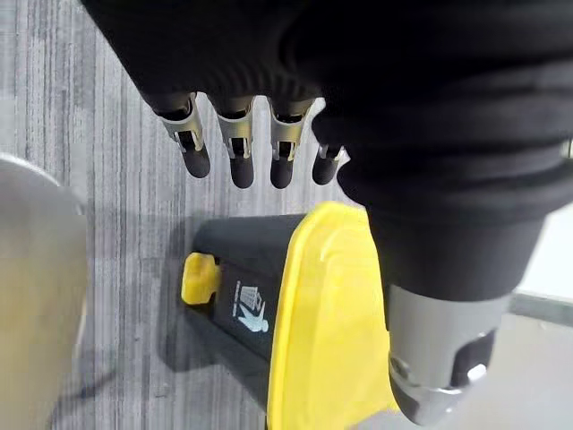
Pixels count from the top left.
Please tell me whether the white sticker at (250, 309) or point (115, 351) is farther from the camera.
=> point (115, 351)
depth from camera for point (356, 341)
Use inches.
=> 13.1 inches
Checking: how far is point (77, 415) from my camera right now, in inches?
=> 19.6 inches
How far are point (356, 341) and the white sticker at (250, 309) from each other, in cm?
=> 17.1 centimetres
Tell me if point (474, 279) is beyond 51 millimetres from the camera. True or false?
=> true
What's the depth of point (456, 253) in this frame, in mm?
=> 63 millimetres
